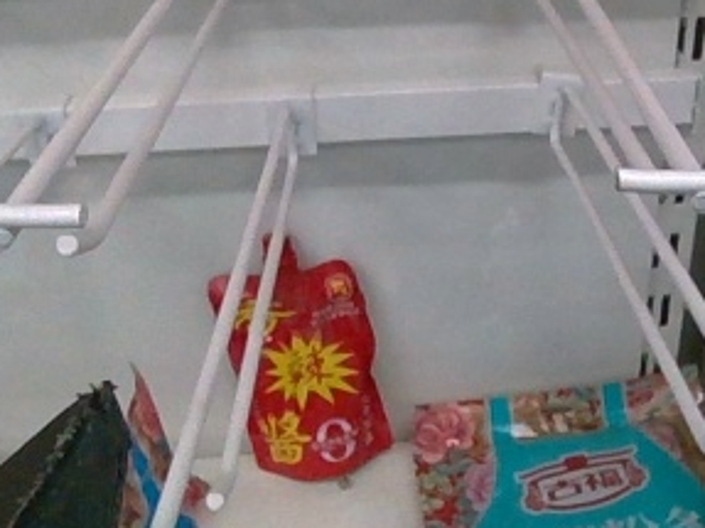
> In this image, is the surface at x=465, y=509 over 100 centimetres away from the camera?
No.
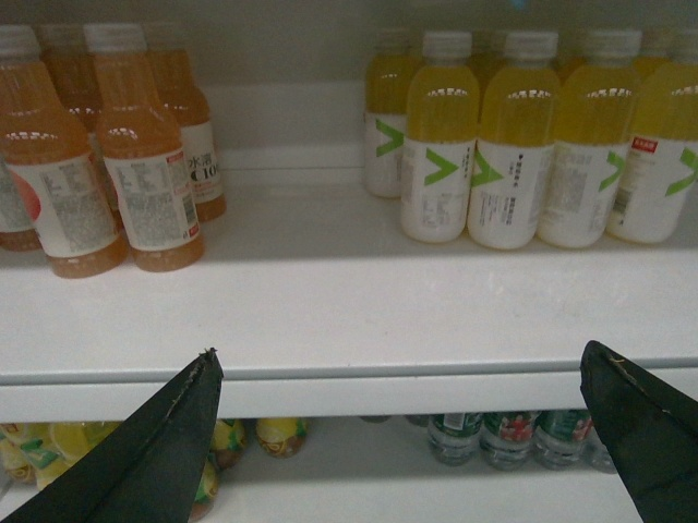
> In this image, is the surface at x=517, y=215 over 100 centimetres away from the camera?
No.
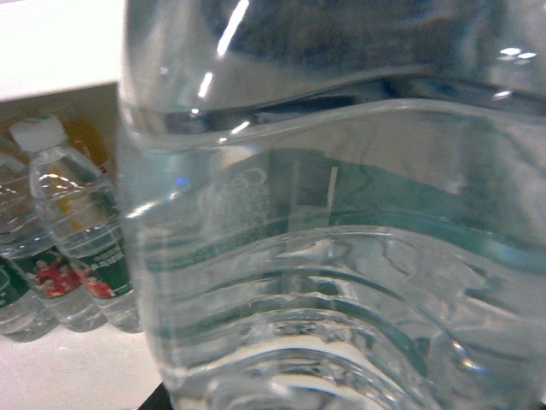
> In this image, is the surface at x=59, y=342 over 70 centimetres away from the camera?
No.
